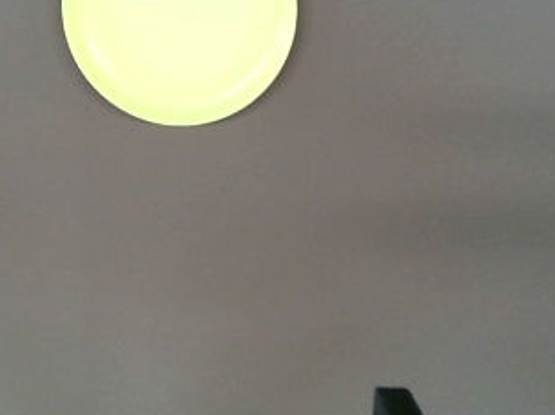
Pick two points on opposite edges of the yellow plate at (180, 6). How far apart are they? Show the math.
Real span ≈ 18.4 cm
Edges: (62, 6), (294, 6)
Span in pixels = 294 − 62 = 232 px
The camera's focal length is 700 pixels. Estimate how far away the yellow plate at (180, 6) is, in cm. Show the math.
Distance from the camera = focal length × real span ÷ span in pixels = 700 × 18.4 ÷ 232 = 55.5 cm
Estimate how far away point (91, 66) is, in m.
0.574
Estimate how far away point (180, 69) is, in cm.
58.0
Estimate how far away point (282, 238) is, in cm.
62.6
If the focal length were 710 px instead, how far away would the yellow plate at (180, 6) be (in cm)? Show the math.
Distance from the camera = focal length × real span ÷ span in pixels = 710 × 18.4 ÷ 232 = 56.3 cm
